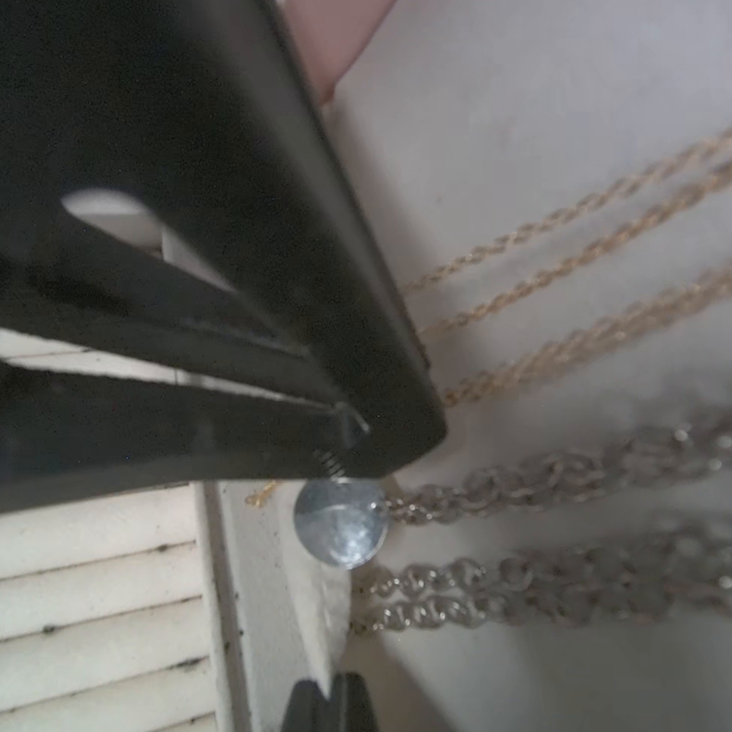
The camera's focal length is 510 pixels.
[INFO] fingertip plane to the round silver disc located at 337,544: 0.7 cm.
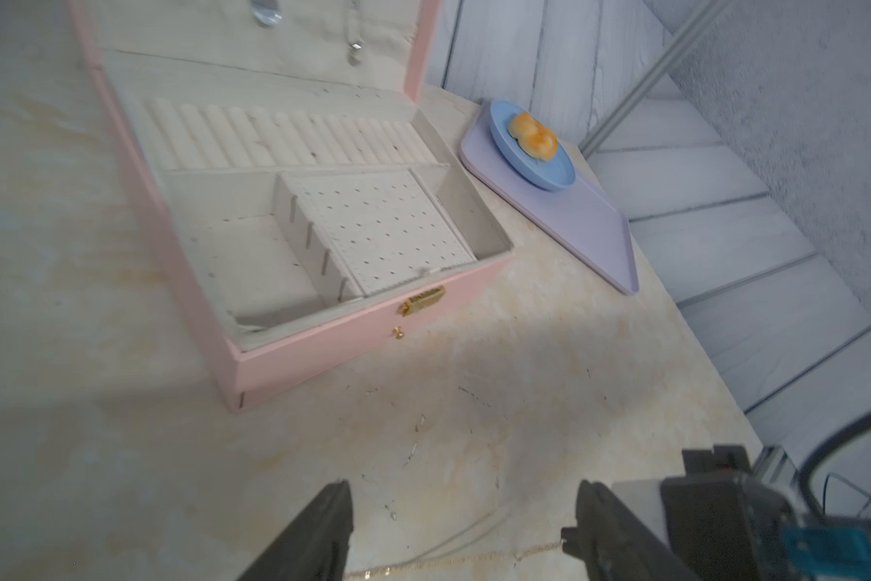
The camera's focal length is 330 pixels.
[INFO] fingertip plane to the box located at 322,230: 13.7 cm.
